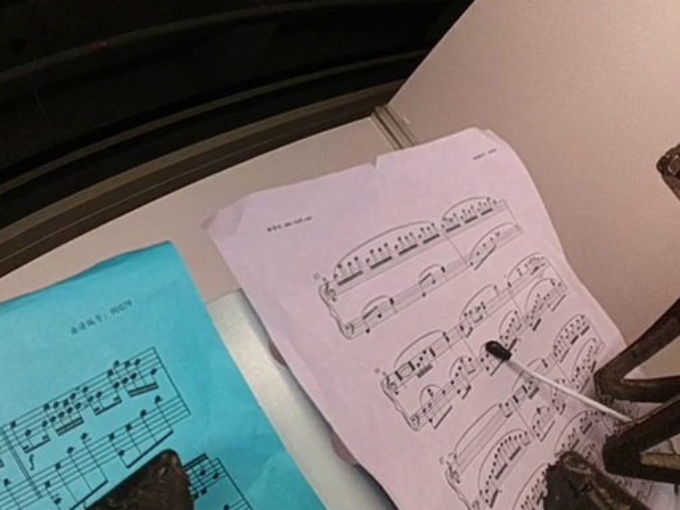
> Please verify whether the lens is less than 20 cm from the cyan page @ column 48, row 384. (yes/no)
yes
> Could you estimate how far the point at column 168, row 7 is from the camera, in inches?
88.6 in
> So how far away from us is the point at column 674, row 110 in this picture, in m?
0.447 m
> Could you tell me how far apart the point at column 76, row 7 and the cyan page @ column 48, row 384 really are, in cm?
255.1 cm
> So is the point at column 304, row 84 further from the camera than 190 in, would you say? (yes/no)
no
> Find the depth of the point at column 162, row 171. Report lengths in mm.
2293 mm
